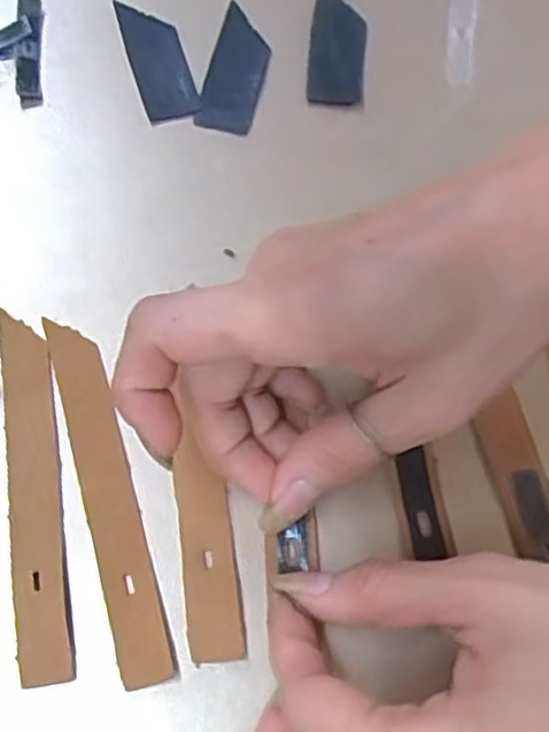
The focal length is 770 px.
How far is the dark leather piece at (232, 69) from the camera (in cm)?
31.6
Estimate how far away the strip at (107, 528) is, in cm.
24.9
